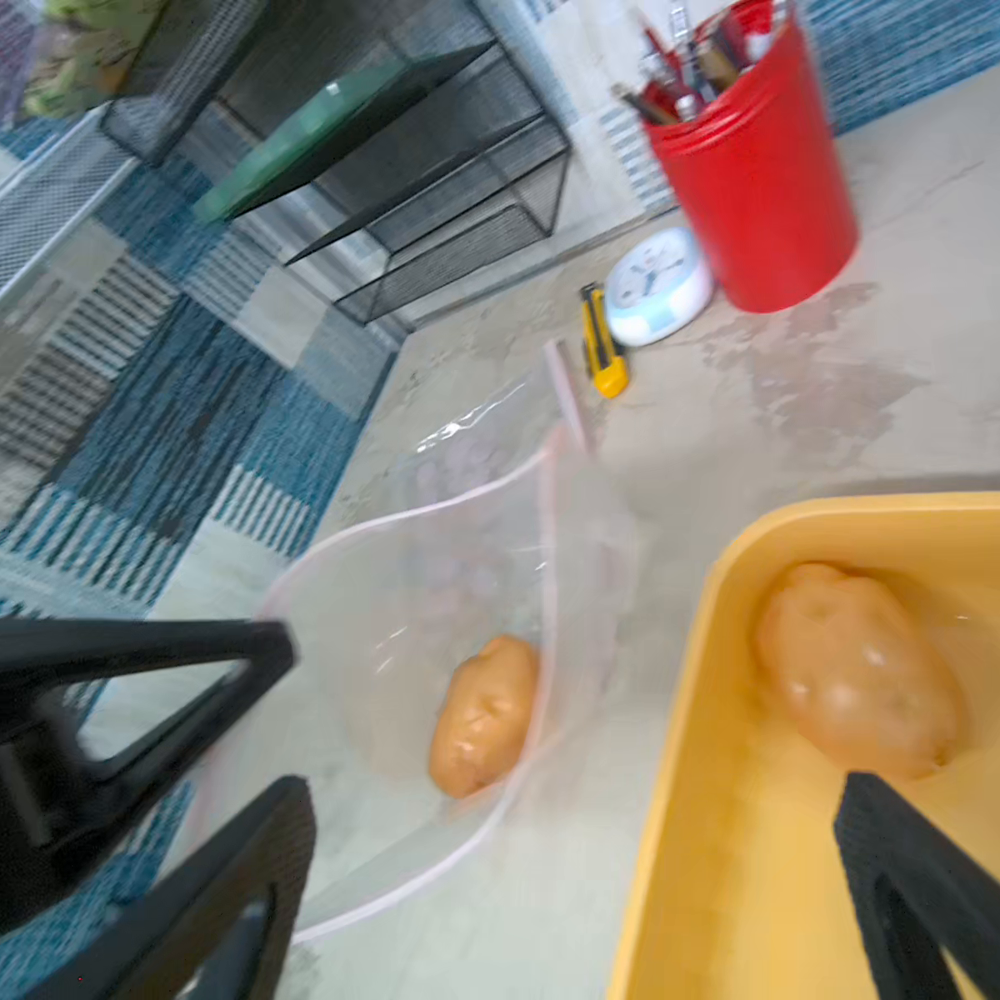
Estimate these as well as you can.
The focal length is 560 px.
How wide is the tan potato near (487,713) where the fingers would close on it?
Answer: 5.3 cm.
